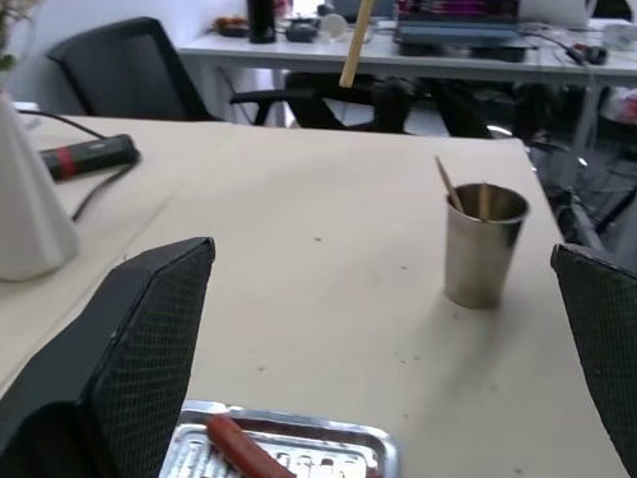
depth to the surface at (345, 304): 0.394 m
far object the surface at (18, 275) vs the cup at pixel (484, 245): The surface at (18, 275)
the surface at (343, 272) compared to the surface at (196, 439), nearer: The surface at (196, 439)
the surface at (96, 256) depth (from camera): 0.457 m
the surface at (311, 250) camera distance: 0.458 m
